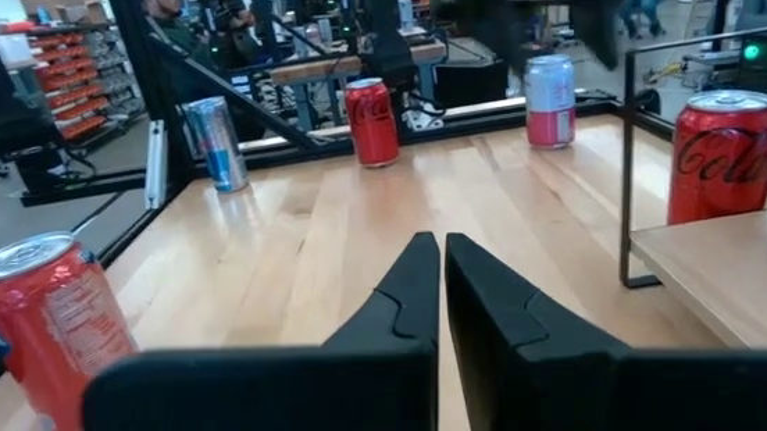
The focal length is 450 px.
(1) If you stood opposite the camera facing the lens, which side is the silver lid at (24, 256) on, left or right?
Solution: right
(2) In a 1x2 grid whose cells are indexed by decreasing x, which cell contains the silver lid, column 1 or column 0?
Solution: column 1
